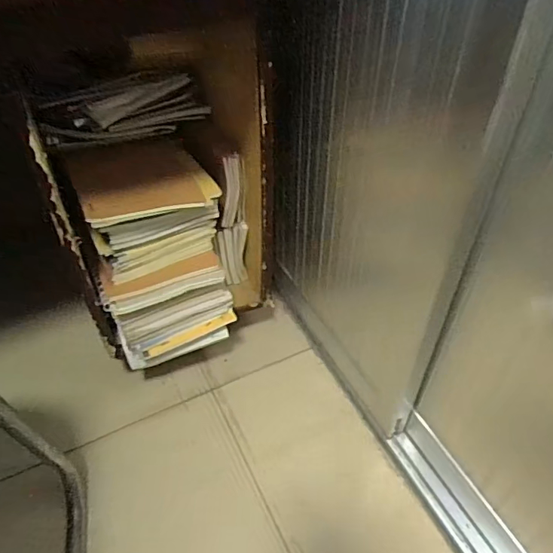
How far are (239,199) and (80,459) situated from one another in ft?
1.638

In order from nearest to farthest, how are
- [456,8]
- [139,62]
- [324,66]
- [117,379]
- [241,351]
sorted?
1. [456,8]
2. [324,66]
3. [139,62]
4. [117,379]
5. [241,351]

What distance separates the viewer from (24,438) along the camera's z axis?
23.96 inches

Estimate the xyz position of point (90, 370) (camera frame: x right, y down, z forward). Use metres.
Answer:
(-0.308, 0.155, 0.802)

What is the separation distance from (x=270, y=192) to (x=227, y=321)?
0.249 meters

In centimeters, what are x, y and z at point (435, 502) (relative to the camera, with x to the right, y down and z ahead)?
(25.0, 35.6, 76.2)

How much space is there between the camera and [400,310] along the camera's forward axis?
0.708m

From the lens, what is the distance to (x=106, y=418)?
0.827 metres

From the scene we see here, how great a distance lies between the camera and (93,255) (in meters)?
0.775

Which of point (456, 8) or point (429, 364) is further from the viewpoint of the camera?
point (429, 364)

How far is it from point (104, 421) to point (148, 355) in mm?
136

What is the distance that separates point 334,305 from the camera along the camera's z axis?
874mm

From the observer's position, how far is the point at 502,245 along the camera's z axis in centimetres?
50.5

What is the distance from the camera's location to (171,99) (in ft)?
2.642

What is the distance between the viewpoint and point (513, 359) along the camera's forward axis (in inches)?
22.30

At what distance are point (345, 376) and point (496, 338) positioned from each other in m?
0.381

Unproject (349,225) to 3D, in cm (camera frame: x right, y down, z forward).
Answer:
(11.3, -7.8, 74.5)

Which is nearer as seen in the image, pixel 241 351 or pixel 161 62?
pixel 161 62

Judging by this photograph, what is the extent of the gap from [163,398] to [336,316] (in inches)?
13.84

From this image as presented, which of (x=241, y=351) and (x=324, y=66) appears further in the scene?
(x=241, y=351)

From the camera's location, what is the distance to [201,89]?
0.807 meters

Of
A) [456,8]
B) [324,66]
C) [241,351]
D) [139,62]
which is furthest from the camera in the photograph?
[241,351]

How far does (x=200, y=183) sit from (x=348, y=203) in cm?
23.1
